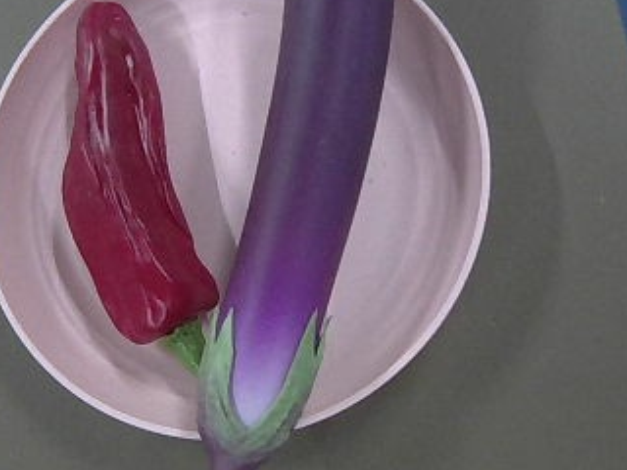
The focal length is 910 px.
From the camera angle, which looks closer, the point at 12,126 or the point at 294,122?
the point at 294,122

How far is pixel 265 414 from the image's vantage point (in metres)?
0.296

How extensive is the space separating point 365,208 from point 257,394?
0.325ft

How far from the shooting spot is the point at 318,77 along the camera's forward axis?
313 mm

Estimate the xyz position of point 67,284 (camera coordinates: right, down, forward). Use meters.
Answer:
(-0.099, 0.020, 0.368)

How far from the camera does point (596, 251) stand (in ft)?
1.144

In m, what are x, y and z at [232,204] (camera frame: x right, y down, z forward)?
(-0.033, -0.012, 0.368)

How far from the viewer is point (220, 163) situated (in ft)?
1.221

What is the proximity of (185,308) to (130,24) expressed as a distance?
121 millimetres

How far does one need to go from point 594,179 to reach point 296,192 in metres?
0.124

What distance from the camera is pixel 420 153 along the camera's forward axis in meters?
0.360

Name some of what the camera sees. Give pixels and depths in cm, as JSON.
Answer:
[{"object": "chili pepper", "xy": [126, 204], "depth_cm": 33.6}, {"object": "eggplant", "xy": [312, 118], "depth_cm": 31.2}, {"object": "pink plate", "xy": [432, 204], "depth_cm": 35.4}]

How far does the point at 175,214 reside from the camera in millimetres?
348

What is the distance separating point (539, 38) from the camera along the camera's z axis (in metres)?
0.369

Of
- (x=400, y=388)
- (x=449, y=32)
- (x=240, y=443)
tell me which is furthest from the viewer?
(x=449, y=32)

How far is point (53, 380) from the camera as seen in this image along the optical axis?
372 millimetres

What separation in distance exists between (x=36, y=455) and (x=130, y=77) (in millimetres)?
156

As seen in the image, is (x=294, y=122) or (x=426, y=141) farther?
(x=426, y=141)
